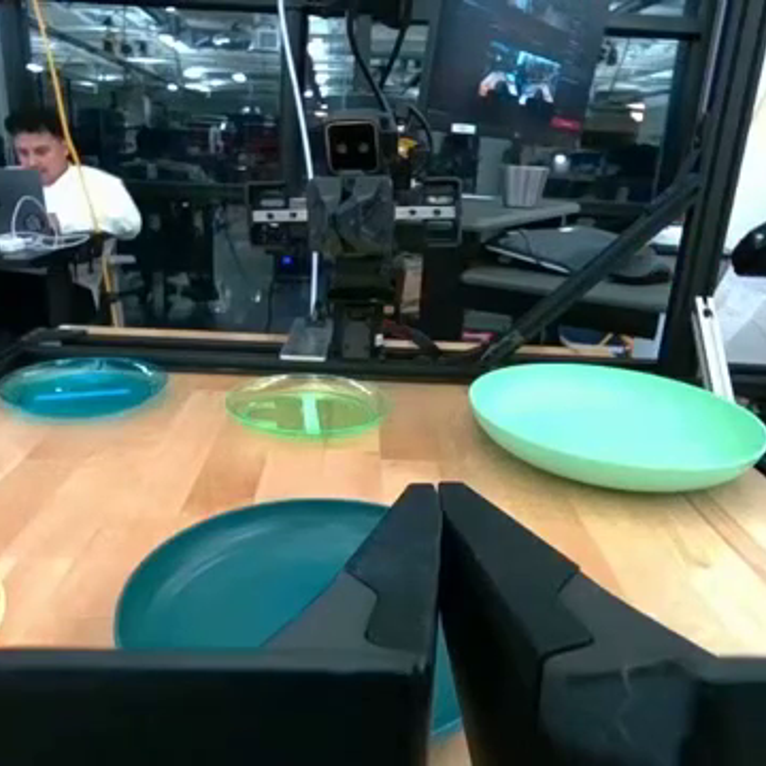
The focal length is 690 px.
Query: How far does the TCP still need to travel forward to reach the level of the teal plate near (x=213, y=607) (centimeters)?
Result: Approx. 21.6cm
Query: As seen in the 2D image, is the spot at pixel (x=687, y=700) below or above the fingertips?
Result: Below
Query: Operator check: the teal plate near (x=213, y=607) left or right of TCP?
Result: Left
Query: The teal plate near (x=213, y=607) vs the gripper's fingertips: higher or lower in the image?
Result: Lower
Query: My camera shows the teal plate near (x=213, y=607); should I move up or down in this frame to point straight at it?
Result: Down
